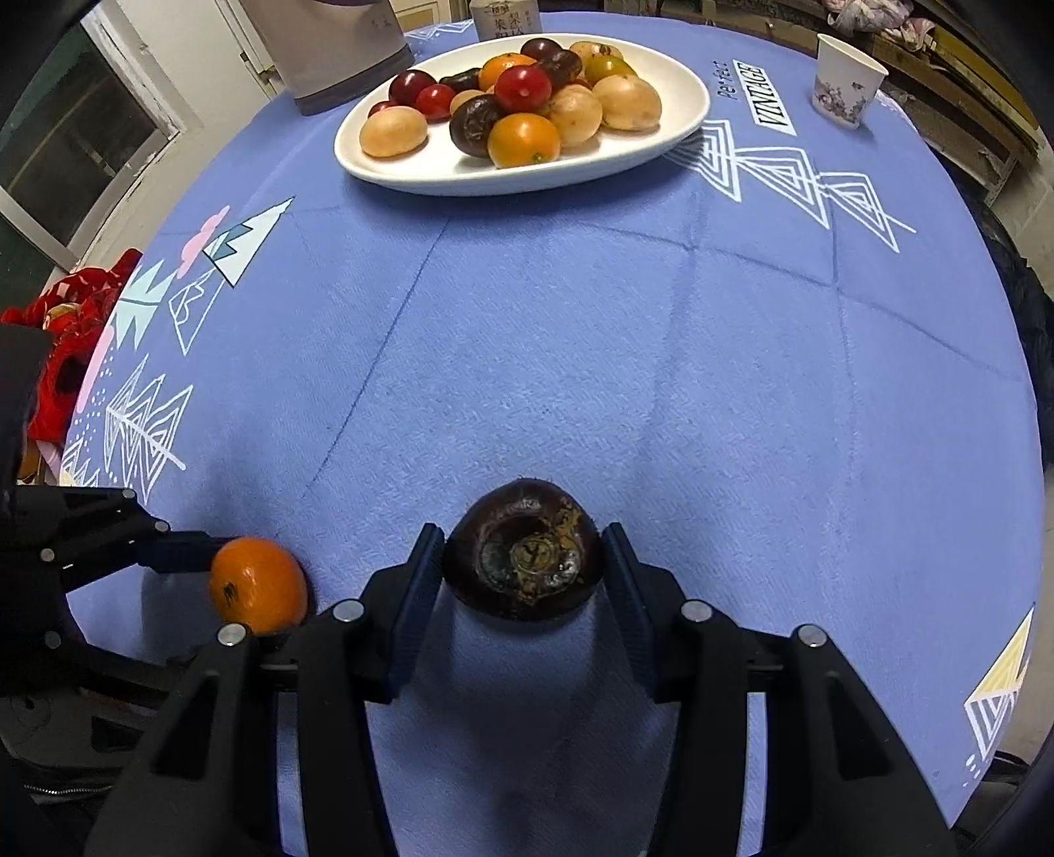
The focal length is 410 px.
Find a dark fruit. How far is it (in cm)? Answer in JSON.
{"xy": [521, 554], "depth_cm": 11.0}
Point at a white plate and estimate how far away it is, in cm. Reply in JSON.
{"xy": [462, 180], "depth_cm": 16.0}
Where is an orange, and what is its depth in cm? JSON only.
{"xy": [257, 587], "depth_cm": 12.3}
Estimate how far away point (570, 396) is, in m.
0.16
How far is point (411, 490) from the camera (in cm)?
15.6
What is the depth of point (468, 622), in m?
0.14
